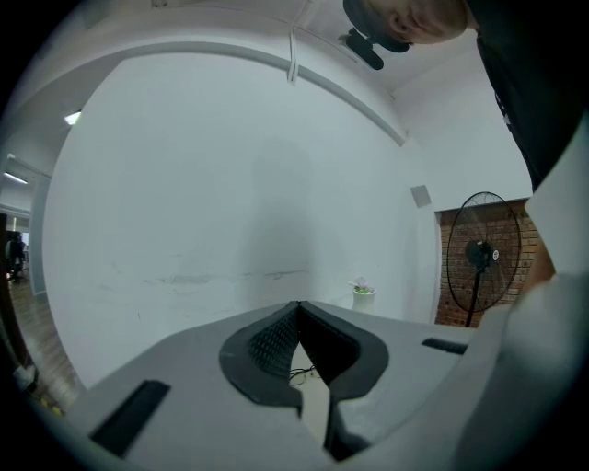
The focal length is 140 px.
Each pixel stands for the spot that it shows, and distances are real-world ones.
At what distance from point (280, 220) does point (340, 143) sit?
21.31 inches

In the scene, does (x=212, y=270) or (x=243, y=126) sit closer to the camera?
(x=212, y=270)

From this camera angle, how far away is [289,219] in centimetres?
47.2

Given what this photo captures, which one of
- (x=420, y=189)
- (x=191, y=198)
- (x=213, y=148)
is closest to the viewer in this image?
(x=191, y=198)

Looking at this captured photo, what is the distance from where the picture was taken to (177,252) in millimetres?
312

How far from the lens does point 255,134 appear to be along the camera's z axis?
43.2cm

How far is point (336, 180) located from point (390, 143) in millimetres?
929

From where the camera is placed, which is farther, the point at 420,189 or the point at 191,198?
the point at 420,189

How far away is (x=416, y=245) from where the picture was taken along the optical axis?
40.35 inches

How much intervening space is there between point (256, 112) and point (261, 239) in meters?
0.501

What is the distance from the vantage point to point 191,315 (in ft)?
1.015

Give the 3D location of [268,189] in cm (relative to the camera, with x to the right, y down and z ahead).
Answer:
(-8.9, -15.0, 44.4)

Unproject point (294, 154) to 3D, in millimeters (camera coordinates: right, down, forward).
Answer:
(-4, -313, 498)

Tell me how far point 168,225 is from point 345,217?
2.112 ft

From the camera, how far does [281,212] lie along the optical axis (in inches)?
18.10

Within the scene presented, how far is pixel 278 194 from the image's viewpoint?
459 millimetres

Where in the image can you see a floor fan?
(479, 258)

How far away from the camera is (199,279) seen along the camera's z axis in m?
0.333
